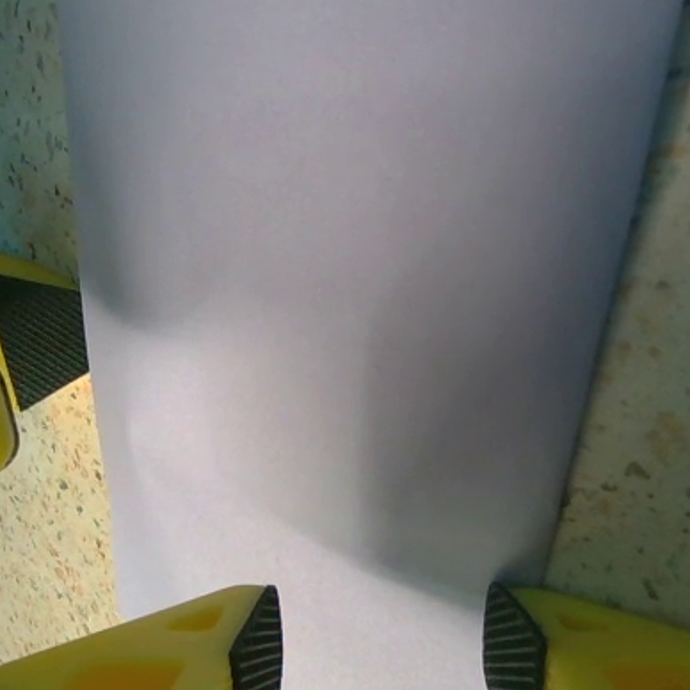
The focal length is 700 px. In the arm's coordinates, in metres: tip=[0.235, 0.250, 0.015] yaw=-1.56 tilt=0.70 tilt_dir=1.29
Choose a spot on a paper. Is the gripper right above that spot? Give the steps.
Paper: pixel (361, 141)
Spot straight below the gripper: (426, 589)
Gap right in the picture: about -0.008 m
Gap up in the picture: about 0.061 m
Picture right, in the arm's axes = (cos(yaw), sin(yaw)) = (cos(-1.56), sin(-1.56)) = (0.011, -1.000)
Picture up, in the arm's axes = (-sin(yaw), cos(yaw)) = (1.000, 0.011)
Move = gap right * picture right + gap up * picture up = -0.008 * (0.011, -1.000) + 0.061 * (1.000, 0.011) = (0.061, 0.009) m
Target = tip + move = (0.235, 0.250) + (0.061, 0.009) = (0.296, 0.259) m
Distance to move = sqrt(0.061^2 + 0.009^2) = 0.062 m
Lined up (within 0.02 m)? 0.062 >= 0.02, so no
